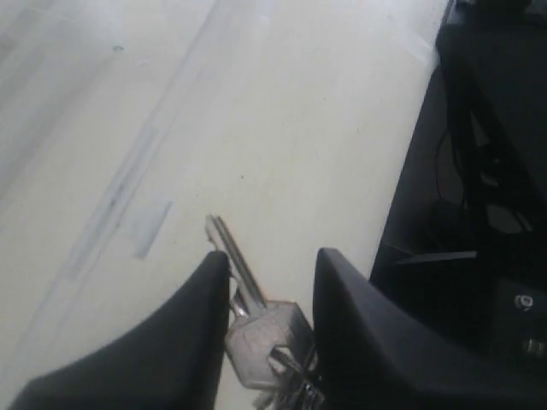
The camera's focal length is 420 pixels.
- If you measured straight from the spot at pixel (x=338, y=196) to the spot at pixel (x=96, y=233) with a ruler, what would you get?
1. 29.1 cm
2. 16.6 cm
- 2. 16.6 cm
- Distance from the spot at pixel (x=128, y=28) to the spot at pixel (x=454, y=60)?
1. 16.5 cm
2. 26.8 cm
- 2. 26.8 cm
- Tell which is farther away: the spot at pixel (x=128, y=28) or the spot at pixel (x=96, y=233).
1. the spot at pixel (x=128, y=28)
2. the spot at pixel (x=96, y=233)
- 1. the spot at pixel (x=128, y=28)
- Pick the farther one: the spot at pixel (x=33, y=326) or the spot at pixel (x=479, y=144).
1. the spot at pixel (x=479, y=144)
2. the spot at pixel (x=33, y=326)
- 1. the spot at pixel (x=479, y=144)
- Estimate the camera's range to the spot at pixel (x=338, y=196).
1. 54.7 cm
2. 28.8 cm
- 2. 28.8 cm
